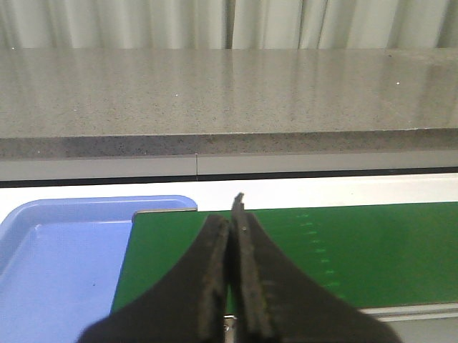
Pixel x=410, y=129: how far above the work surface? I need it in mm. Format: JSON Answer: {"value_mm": 0}
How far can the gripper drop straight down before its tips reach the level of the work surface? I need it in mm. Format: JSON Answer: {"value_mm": 166}
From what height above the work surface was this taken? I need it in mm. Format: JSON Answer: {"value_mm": 252}
